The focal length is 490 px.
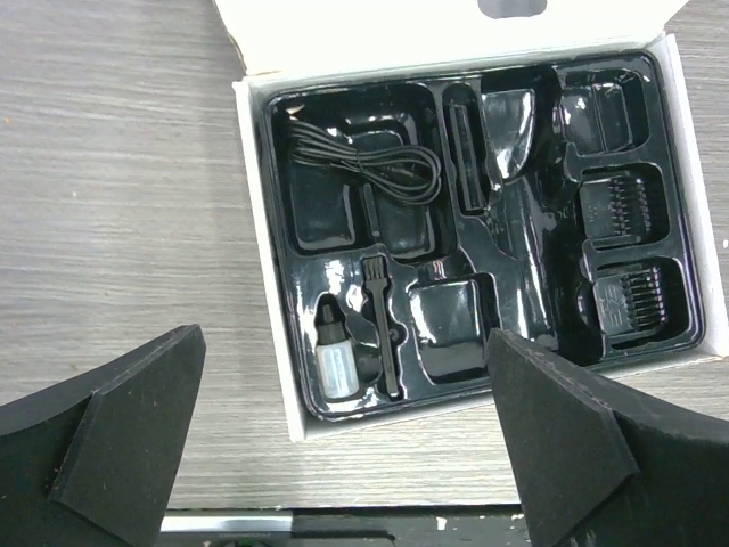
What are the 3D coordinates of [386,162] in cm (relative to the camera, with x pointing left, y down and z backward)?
(-1.3, -6.9, -30.4)

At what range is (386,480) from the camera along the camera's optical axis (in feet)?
1.105

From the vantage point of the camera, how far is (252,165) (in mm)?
271

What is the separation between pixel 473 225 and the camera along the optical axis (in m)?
0.297

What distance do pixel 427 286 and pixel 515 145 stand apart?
113 millimetres

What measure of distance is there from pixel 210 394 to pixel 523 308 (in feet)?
0.687

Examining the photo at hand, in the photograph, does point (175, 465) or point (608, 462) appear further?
point (175, 465)

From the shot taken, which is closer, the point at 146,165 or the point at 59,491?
the point at 59,491

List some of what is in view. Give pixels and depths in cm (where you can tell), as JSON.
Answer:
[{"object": "coiled black cable", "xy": [370, 164]}, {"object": "tiny bottle", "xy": [335, 359], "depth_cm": 28.2}]

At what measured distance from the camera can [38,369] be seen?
312 mm

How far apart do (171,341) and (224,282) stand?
209 millimetres

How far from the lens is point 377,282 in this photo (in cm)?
28.7

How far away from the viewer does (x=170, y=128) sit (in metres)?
0.326

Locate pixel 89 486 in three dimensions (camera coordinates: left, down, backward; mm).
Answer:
(48, 37, -83)

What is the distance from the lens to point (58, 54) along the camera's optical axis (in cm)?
31.9

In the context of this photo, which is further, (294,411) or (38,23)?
(38,23)

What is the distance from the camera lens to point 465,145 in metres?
0.300

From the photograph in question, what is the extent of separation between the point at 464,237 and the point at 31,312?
28.1 centimetres
